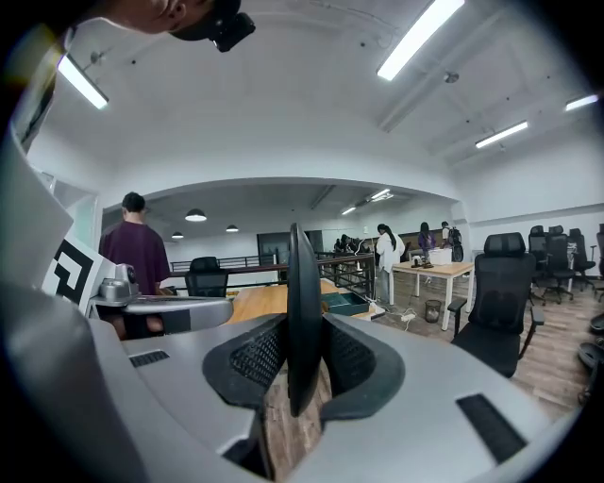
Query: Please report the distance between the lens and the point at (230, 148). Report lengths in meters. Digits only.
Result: 1.77
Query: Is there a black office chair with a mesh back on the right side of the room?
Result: Yes, there is.
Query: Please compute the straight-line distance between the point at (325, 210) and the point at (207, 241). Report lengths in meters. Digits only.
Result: 6.36
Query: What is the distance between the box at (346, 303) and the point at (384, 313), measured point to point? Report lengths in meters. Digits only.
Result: 1.79
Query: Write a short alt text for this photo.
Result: Fisheye view from a gripper holding a dark, thin object in a white-walled workspace with people, desks and office chairs.
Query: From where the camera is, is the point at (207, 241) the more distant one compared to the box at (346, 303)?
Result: yep
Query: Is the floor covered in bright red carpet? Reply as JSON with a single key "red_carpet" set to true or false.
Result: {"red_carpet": false}
